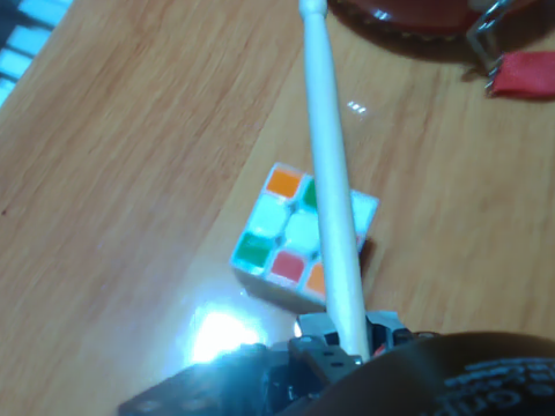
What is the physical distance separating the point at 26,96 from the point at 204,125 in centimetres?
12.2

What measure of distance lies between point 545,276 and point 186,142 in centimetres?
22.2

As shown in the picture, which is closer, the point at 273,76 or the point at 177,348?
the point at 177,348

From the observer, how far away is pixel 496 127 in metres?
0.326

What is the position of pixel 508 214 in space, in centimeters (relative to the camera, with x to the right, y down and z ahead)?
(13.2, 0.4, 30.8)

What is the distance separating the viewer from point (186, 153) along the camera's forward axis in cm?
32.6

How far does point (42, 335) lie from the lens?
0.292m

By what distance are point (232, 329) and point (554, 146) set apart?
219 mm

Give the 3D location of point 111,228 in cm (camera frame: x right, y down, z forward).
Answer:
(-10.0, 1.2, 31.1)

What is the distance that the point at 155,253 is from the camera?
30.5 cm

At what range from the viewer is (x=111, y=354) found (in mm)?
288

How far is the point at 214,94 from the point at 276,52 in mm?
51

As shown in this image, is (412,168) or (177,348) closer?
(177,348)

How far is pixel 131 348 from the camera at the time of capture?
28.8 centimetres

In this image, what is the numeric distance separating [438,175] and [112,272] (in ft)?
0.660

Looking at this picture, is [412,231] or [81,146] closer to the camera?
[412,231]

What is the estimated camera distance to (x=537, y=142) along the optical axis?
1.055 feet

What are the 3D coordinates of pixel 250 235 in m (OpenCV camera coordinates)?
(-0.013, 0.013, 0.249)

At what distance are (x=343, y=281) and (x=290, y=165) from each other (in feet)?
0.495

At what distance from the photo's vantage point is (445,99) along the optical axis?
0.333m

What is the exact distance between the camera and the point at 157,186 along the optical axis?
12.57 inches
